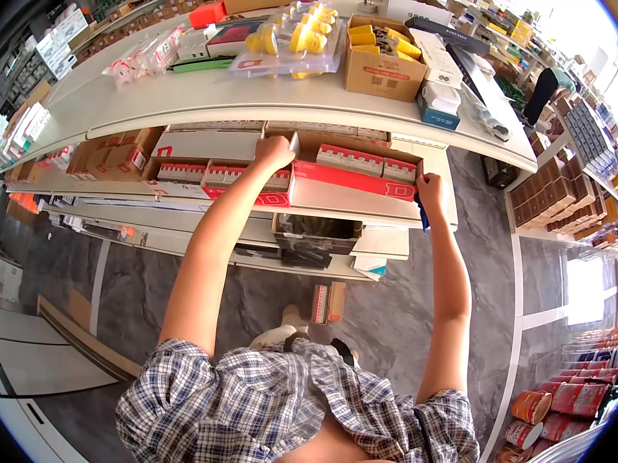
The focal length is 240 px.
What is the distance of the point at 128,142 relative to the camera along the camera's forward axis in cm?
56.9

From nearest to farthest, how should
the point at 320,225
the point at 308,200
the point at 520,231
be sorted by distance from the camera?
the point at 308,200 → the point at 320,225 → the point at 520,231

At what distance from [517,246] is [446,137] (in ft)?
7.271

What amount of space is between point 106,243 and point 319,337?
6.392ft

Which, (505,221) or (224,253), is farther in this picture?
(505,221)

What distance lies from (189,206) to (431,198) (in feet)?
3.288

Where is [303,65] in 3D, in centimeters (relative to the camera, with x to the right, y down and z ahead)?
(-0.6, -21.8, 25.7)

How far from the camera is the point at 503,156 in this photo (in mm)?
280

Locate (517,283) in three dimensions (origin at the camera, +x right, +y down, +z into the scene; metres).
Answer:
(1.897, 0.490, 1.480)

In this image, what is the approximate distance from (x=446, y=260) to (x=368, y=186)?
261mm

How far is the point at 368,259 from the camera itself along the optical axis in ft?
4.275

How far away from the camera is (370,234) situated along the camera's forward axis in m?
0.940

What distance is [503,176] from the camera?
5.355ft

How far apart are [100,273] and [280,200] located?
2019 millimetres

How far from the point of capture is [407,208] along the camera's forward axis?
60.3 centimetres

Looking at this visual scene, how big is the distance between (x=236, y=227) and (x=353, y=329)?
1258 millimetres

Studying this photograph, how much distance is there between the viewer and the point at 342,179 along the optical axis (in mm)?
564

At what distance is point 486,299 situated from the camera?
142.4cm

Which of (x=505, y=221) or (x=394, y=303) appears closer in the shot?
(x=394, y=303)

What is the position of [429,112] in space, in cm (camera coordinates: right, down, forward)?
(15.8, -15.3, 25.0)

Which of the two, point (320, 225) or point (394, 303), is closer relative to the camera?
point (320, 225)

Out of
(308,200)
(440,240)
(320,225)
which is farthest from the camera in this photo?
(320,225)

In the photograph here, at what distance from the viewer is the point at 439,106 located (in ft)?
0.804
